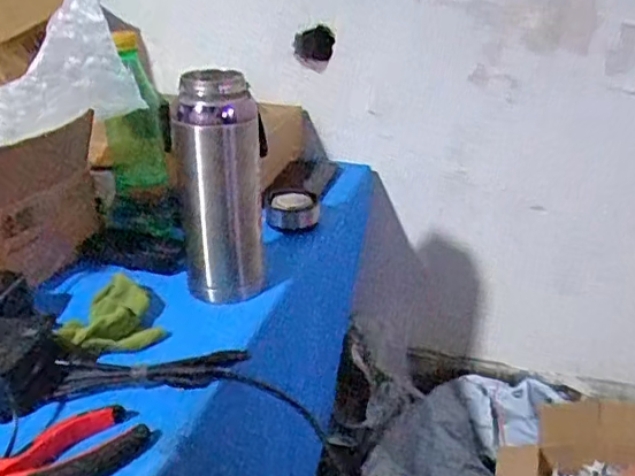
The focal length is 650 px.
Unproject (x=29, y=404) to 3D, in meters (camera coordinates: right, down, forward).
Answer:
(-0.227, 0.131, 0.514)

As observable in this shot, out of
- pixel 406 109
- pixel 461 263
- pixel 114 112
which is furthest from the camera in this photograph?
pixel 461 263

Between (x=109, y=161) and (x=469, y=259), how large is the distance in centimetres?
62.0

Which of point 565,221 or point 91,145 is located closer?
point 91,145

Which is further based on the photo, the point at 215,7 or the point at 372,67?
the point at 215,7

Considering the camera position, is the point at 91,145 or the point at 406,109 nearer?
the point at 91,145

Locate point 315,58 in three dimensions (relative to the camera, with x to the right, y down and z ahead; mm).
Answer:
(-3, -290, 1053)

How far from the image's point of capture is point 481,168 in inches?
38.40

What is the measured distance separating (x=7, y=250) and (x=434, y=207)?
2.190 ft

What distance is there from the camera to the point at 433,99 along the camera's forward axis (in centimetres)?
94.2

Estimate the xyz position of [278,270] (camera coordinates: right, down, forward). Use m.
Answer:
(-0.060, 0.051, 1.010)

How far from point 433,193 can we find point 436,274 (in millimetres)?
143

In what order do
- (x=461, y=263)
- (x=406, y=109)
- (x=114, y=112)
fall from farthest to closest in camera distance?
(x=461, y=263) > (x=406, y=109) > (x=114, y=112)

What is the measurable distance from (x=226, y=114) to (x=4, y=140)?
26.1 centimetres

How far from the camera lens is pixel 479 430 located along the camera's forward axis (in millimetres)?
1082

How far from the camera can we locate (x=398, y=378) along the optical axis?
1.078 m

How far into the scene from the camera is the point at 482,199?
1.023 metres

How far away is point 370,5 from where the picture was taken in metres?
0.950

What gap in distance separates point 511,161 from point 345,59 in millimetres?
307

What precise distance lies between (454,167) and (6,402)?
28.18 inches

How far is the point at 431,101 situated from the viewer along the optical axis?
94.3cm

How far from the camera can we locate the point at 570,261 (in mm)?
1100

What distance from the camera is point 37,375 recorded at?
0.521 metres
